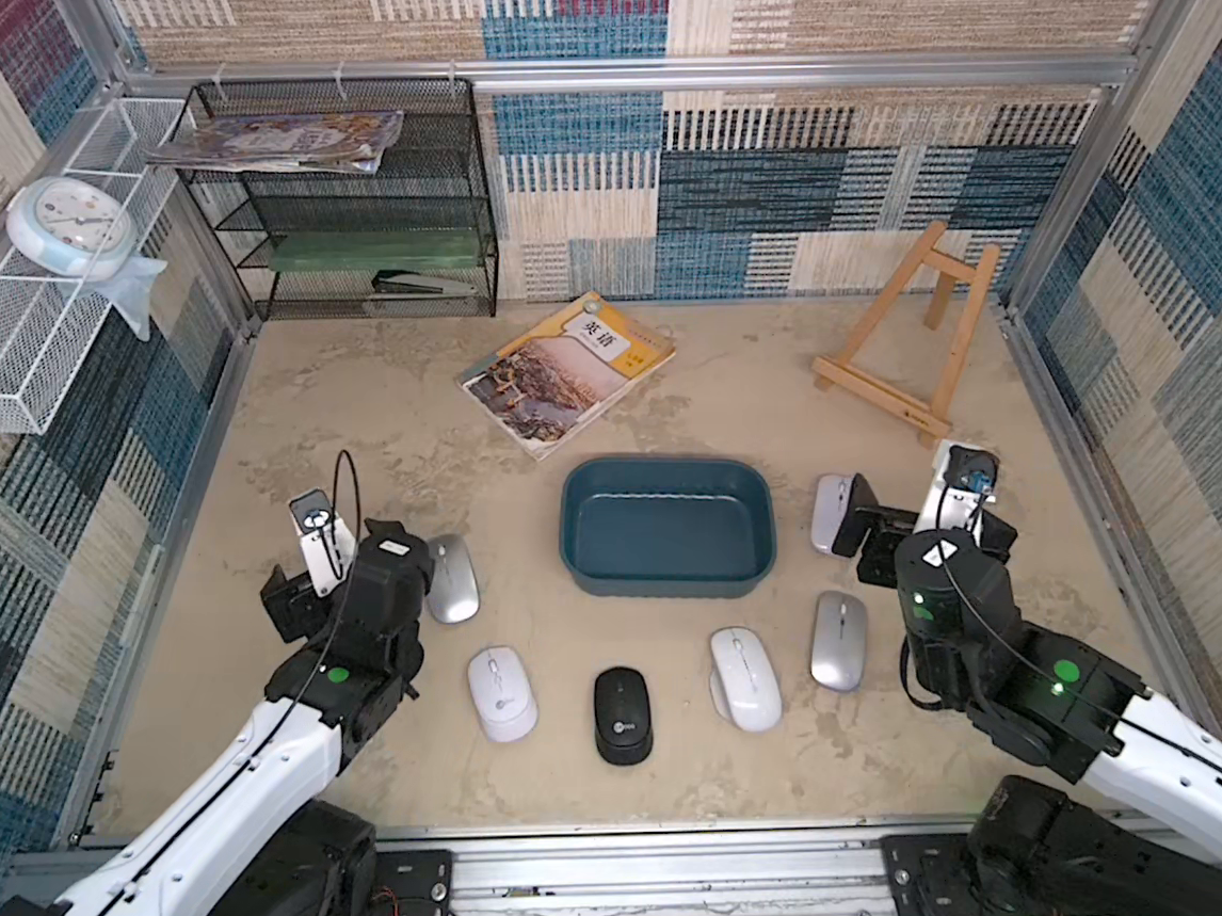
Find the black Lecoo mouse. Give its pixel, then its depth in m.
(622, 727), 0.817 m
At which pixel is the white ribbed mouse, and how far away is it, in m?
(497, 677), 0.857 m
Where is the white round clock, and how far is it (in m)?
(82, 229), 0.766 m
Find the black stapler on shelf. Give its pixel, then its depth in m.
(387, 280), 1.115 m
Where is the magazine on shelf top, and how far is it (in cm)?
(342, 140), 89.2 cm
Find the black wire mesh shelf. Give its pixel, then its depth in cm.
(411, 236), 113.8 cm
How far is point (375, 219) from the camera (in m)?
1.127
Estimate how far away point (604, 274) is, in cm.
122.7
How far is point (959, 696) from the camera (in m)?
0.585
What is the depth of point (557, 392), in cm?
110.7
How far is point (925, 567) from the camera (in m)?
0.556
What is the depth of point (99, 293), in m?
0.769
